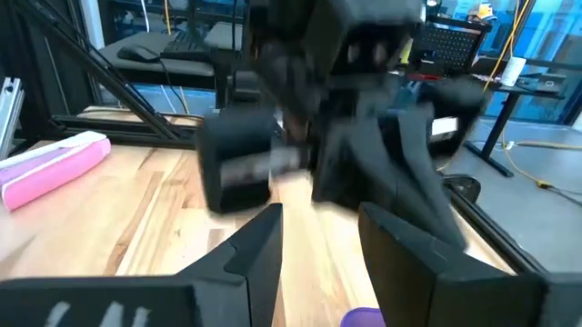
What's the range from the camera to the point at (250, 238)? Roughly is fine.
7 cm
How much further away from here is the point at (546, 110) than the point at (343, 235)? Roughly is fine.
342 cm
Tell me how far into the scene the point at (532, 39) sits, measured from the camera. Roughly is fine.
346 cm
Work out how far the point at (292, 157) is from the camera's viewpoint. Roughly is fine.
17 cm
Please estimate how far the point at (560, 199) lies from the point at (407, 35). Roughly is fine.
318 cm
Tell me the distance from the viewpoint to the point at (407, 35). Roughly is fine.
17 cm
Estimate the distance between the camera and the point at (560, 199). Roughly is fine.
247 cm
